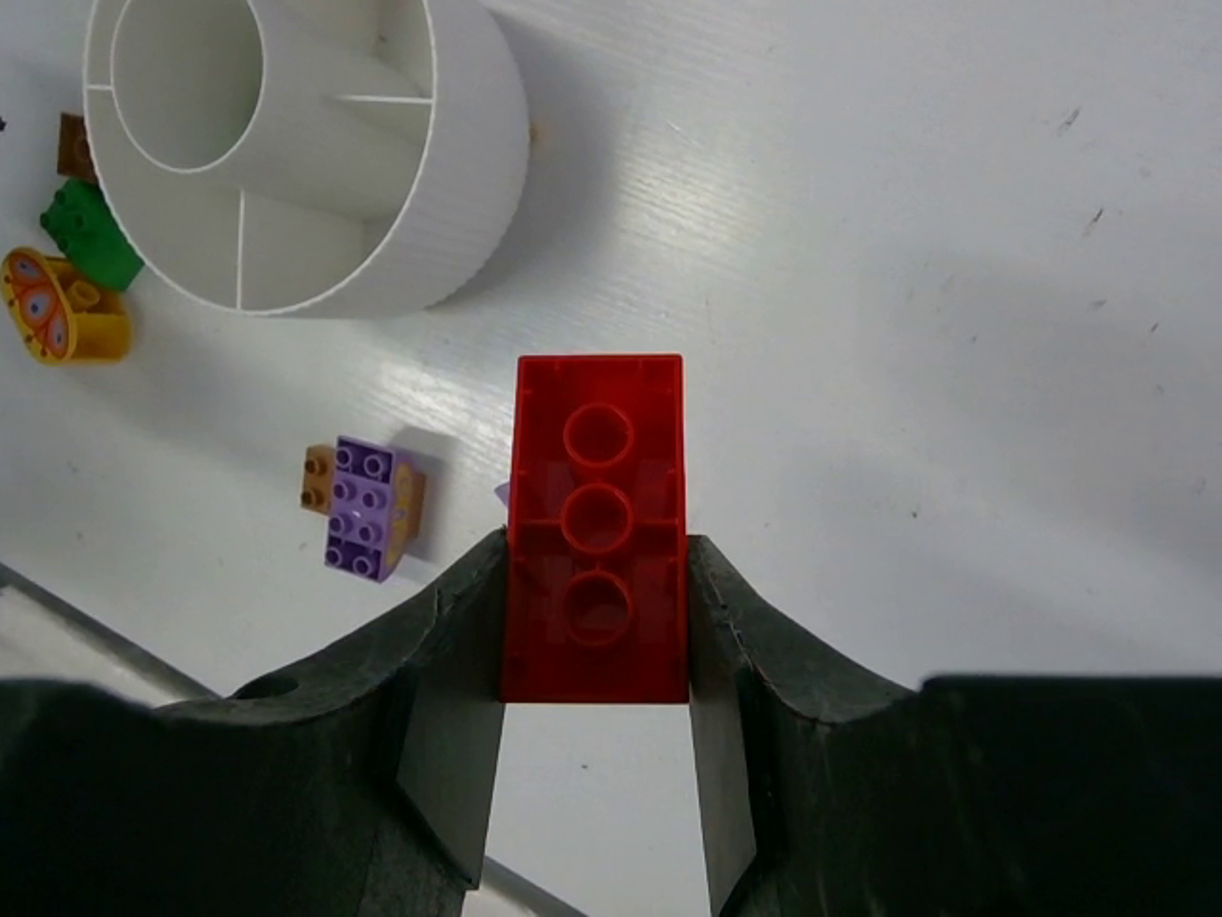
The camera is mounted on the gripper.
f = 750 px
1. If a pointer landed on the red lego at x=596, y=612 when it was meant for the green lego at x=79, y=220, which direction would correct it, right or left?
left
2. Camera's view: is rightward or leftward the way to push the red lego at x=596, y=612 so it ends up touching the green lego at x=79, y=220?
leftward
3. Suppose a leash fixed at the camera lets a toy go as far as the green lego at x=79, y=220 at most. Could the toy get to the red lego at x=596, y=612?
yes
